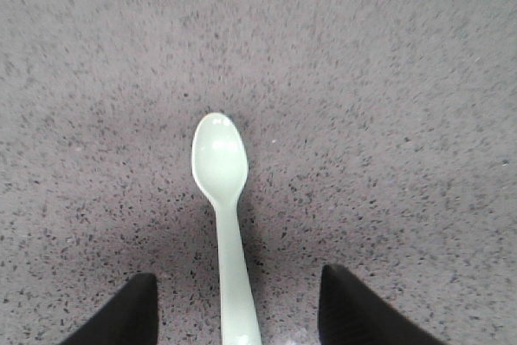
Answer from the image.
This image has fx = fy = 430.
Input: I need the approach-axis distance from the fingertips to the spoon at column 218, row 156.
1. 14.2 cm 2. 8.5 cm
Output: 1
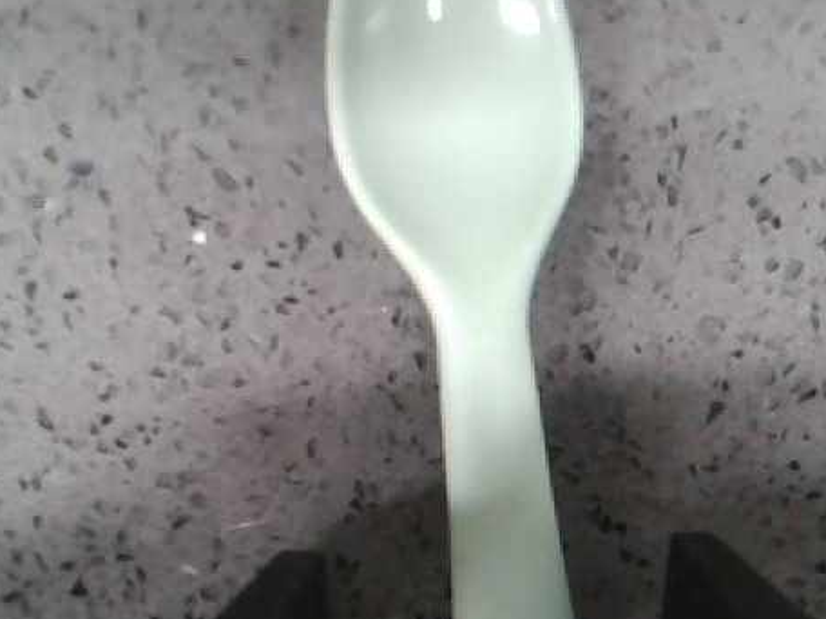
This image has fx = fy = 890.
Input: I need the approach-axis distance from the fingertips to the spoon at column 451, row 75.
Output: 2.1 cm
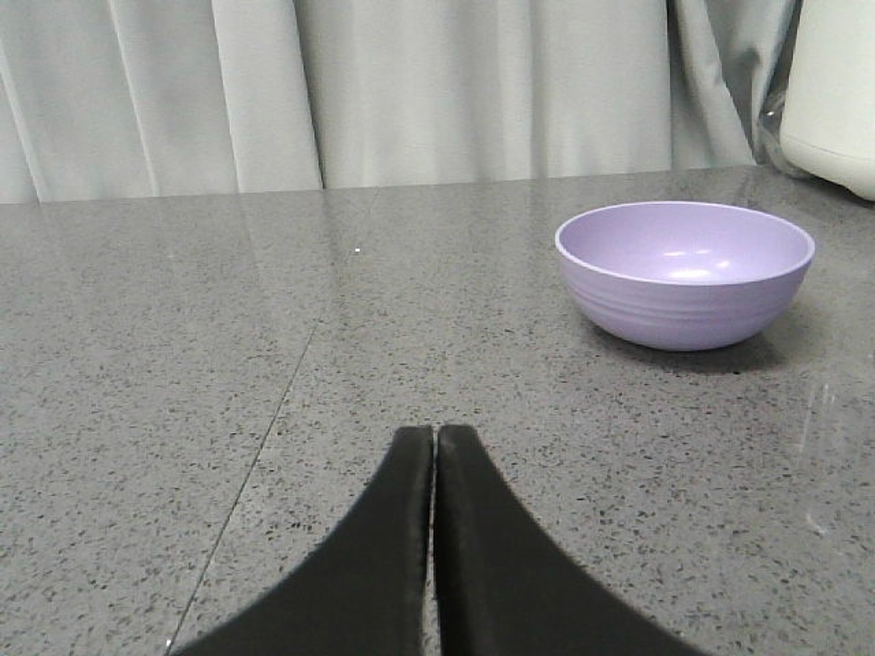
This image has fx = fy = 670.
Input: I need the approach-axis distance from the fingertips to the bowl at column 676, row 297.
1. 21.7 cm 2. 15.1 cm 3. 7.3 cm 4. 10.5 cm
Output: 1
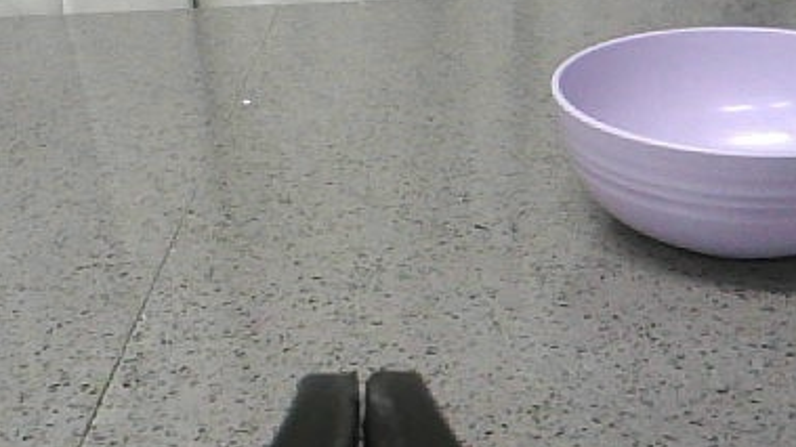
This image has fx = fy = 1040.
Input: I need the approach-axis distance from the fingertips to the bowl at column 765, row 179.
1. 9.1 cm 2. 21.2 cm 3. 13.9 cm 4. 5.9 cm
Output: 2
